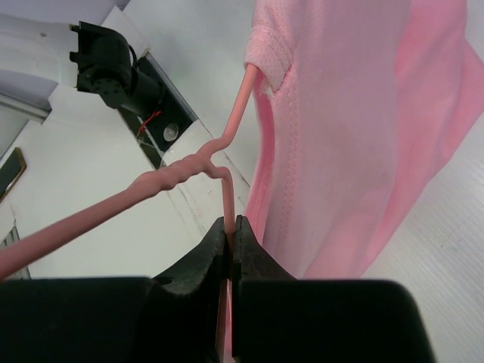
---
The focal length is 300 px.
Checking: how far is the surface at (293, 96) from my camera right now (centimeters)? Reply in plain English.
Around 16.6 centimeters.
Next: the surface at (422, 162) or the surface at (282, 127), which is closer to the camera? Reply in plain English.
Pretty sure it's the surface at (282, 127).
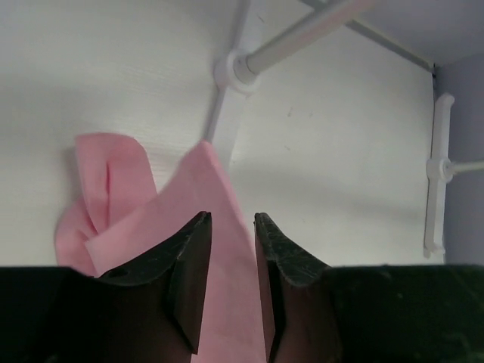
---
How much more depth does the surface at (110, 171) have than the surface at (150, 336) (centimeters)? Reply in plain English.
Looks like 21.9 centimeters.
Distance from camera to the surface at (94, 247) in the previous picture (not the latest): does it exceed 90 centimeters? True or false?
false
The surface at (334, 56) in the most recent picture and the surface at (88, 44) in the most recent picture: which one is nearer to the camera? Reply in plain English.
That would be the surface at (88, 44) in the most recent picture.
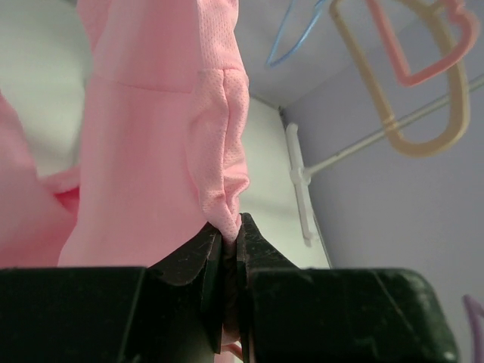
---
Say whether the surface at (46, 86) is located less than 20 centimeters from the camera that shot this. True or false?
false
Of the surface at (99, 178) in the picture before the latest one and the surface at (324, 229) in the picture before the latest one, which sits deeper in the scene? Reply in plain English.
Looks like the surface at (324, 229) in the picture before the latest one.
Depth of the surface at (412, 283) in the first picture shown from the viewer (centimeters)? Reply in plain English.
The depth is 28.4 centimeters.
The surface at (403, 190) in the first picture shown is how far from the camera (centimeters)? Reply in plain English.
Looks like 28.9 centimeters.
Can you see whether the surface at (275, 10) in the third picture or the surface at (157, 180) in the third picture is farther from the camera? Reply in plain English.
The surface at (275, 10) in the third picture is the more distant one.
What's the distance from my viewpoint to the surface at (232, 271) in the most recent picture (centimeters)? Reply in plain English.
The surface at (232, 271) in the most recent picture sits about 10.9 centimeters away.
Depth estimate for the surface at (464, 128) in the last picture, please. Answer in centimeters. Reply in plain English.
It's about 30.3 centimeters away.
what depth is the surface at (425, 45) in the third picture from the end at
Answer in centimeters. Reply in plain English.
Roughly 28.8 centimeters from the viewpoint.
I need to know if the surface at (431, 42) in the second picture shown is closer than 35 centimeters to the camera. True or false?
false
